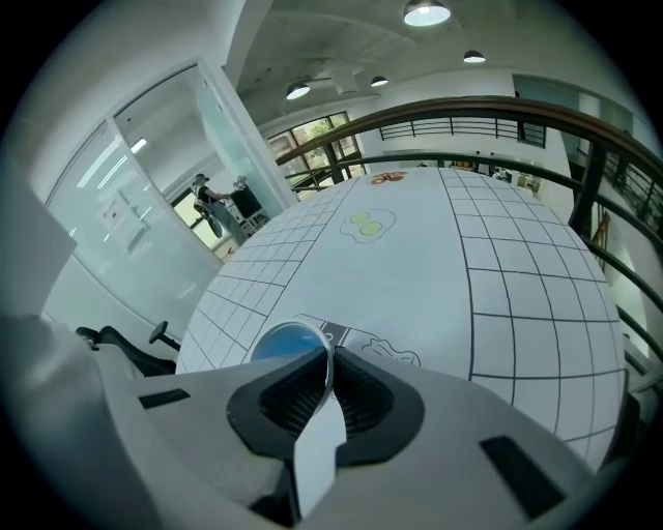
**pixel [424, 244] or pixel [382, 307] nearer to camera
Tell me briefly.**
Pixel [382, 307] is the nearer one.

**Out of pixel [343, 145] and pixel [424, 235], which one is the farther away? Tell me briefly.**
It's pixel [343, 145].

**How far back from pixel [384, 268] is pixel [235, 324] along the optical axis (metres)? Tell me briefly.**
Approximately 0.053 m.

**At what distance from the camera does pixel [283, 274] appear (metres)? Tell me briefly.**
Close to 0.324 m.

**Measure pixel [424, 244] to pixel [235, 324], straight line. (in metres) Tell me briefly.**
Just about 0.384 m.

